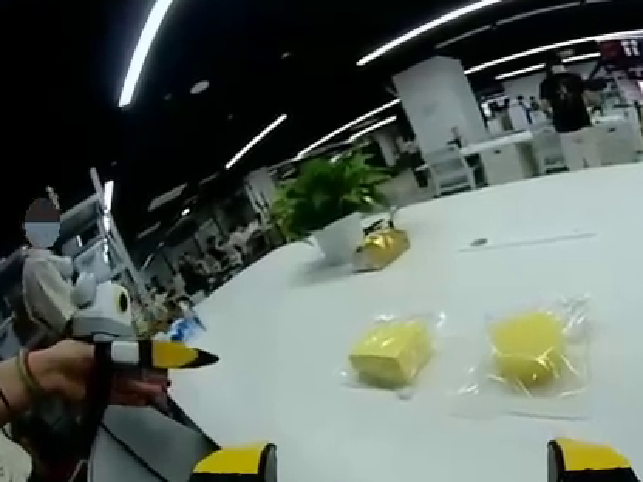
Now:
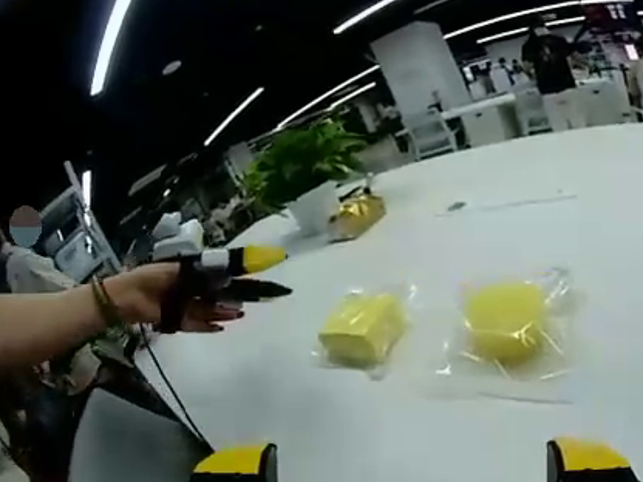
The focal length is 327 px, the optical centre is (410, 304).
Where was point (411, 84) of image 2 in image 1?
[432, 119]
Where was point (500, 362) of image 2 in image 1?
[522, 383]
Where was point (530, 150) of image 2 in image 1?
[548, 189]
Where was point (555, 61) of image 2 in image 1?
[572, 99]
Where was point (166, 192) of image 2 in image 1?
[185, 211]
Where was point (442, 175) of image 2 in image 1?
[464, 211]
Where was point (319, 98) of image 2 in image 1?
[339, 129]
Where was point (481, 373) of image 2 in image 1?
[505, 393]
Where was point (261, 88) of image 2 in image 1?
[285, 115]
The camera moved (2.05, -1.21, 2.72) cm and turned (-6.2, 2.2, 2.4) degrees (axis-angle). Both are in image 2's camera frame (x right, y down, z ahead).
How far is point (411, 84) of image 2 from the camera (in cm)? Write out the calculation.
Same point in image 1: (432, 119)
Lens distortion: too large to triangulate
Depth ≈ 434.9 cm
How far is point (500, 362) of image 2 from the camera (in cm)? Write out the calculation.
Same point in image 1: (522, 383)
Lens distortion: too large to triangulate
Depth ≈ 29.3 cm
